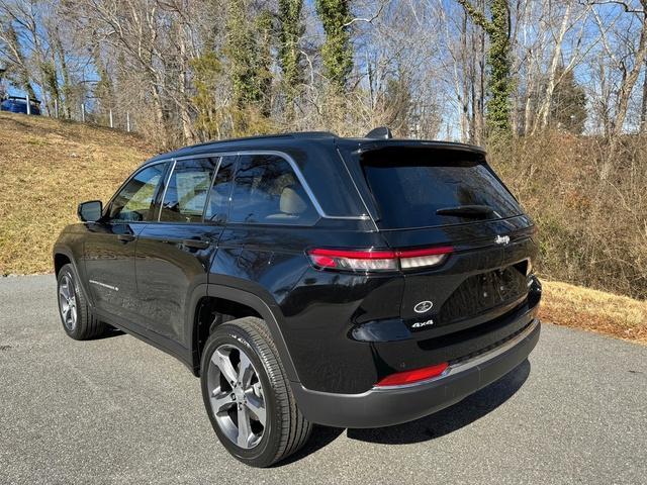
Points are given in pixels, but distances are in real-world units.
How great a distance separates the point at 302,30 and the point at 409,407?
22564mm

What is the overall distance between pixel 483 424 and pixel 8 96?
140 feet

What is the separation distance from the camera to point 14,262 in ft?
30.1

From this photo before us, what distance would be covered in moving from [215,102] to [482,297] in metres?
16.3

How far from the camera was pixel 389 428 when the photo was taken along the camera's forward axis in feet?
10.1

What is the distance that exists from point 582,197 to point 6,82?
4469 cm

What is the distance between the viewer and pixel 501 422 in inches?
123

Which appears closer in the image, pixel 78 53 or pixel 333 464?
pixel 333 464

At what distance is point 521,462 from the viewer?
2.71m

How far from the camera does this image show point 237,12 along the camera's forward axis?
19.4m

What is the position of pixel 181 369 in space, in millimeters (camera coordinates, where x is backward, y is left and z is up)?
(-4066, 1197, -1069)

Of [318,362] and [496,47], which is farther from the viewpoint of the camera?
[496,47]

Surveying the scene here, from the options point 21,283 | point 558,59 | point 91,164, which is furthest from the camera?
point 558,59

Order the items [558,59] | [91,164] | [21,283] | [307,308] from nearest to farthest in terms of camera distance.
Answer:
[307,308], [21,283], [91,164], [558,59]

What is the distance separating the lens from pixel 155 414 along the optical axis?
3.28 m

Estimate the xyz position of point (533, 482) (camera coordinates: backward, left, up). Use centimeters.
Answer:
(-254, -110, -126)

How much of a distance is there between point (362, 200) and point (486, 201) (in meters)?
1.02

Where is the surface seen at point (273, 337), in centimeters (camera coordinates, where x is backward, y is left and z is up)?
(-249, 26, -49)

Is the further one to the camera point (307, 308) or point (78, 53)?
point (78, 53)

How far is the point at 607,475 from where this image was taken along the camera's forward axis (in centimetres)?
260

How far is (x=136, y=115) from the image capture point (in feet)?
73.8

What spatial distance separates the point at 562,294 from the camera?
246 inches

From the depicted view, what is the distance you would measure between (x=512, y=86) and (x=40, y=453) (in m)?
22.0
